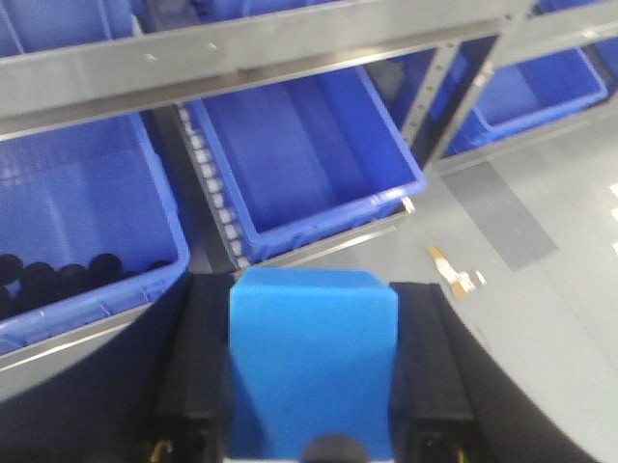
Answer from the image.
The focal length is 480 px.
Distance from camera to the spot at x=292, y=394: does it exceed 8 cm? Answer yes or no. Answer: Yes.
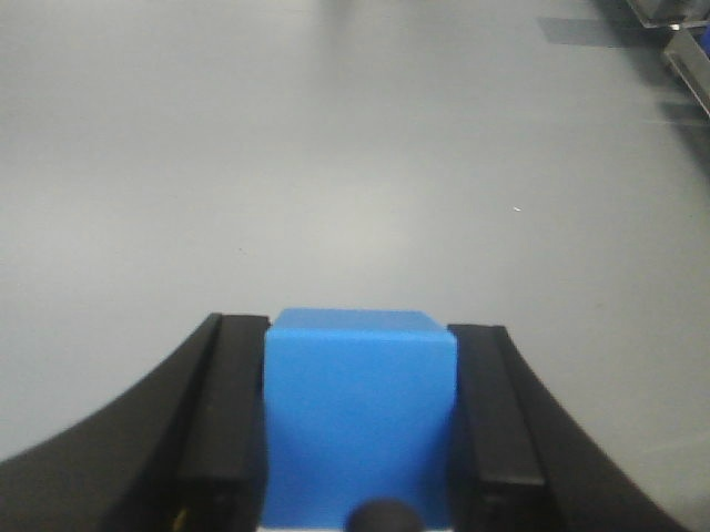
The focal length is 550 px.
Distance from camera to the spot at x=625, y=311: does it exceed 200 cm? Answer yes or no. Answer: No.
